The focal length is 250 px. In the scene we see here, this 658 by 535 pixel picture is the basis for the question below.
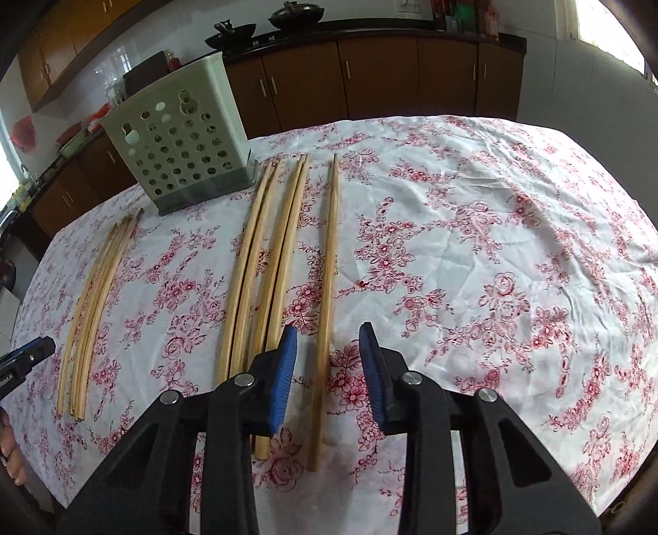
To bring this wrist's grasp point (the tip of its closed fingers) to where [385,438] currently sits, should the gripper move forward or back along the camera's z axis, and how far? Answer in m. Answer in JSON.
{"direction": "back", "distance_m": 0.030}

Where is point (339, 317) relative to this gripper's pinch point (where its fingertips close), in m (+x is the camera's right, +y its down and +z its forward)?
(0.005, -0.008, 0.014)

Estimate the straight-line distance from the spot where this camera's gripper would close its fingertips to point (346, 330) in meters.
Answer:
0.012

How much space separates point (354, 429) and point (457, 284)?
0.336 ft

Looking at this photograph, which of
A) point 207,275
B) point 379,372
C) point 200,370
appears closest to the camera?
point 379,372

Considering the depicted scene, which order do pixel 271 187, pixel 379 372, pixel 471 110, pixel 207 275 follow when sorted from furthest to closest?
pixel 471 110 > pixel 271 187 > pixel 207 275 > pixel 379 372

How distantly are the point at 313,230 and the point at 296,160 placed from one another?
119 millimetres

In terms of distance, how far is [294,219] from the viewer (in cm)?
19.3

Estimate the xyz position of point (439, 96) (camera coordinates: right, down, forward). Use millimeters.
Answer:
(623, -962, 1097)

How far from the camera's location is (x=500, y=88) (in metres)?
0.978

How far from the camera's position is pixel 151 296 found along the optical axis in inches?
6.88

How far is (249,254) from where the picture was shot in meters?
0.183

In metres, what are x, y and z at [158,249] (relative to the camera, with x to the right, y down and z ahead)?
(-0.171, -0.018, 0.213)

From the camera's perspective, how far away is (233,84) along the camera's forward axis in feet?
3.230

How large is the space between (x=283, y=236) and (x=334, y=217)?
4.1 centimetres

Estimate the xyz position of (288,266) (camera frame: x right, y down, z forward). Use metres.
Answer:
(-0.027, 0.000, 0.168)

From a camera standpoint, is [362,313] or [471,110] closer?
[362,313]

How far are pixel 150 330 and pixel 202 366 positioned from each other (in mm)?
62

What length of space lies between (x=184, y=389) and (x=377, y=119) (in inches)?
14.89

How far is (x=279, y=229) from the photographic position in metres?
0.189

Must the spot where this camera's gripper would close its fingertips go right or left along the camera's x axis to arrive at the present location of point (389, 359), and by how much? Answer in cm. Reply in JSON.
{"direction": "right", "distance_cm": 2.2}

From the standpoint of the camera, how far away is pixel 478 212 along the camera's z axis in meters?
0.177

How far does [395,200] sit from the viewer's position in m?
0.200

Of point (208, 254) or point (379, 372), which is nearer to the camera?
point (379, 372)

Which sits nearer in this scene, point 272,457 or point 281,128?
point 272,457

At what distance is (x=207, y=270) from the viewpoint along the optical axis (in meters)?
0.182

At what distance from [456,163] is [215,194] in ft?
0.842
